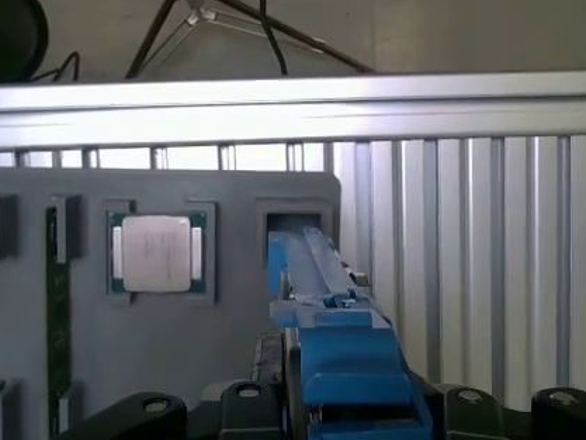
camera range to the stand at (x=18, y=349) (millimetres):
318
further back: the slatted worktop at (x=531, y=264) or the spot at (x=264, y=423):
slatted worktop at (x=531, y=264)
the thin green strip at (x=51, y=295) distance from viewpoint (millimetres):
294
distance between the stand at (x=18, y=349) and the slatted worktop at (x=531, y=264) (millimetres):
305
